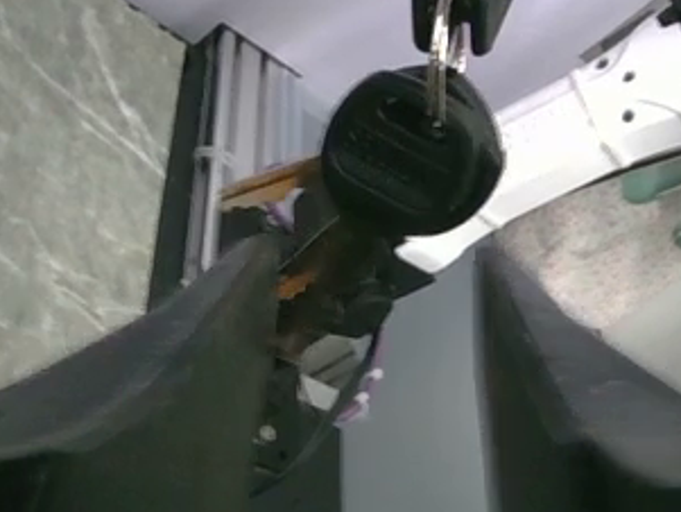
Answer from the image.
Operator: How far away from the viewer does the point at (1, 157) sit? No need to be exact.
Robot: 53 centimetres.
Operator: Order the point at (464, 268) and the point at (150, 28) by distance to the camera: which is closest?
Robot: The point at (150, 28).
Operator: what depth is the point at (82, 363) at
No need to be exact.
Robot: 10 centimetres.
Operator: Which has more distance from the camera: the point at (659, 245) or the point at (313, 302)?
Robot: The point at (659, 245).
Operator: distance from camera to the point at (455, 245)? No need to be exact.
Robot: 52 centimetres.
